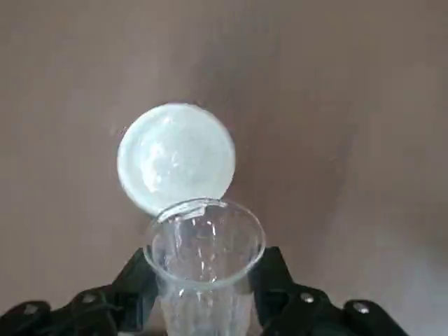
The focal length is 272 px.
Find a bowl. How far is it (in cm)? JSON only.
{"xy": [177, 157], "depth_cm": 30.7}
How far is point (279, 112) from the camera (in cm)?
33.3
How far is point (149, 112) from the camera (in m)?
0.26
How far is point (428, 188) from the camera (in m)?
0.39
